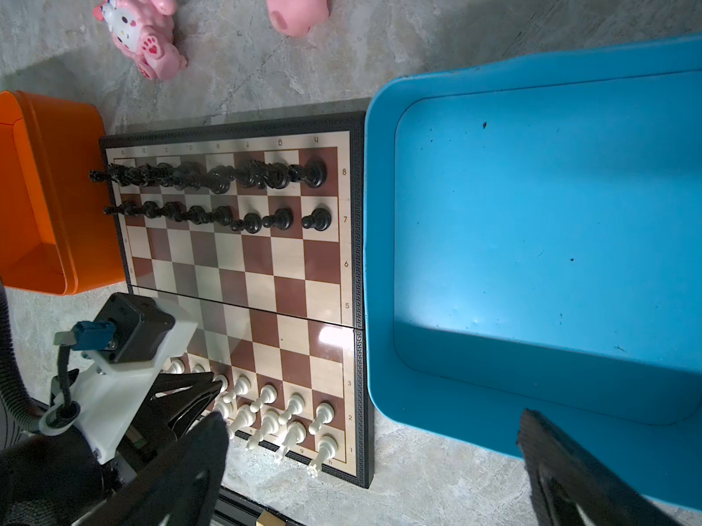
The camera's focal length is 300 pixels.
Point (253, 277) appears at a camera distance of 26 centimetres.
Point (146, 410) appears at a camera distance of 22 centimetres.
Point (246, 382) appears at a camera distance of 29 centimetres.
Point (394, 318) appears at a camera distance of 23 centimetres.
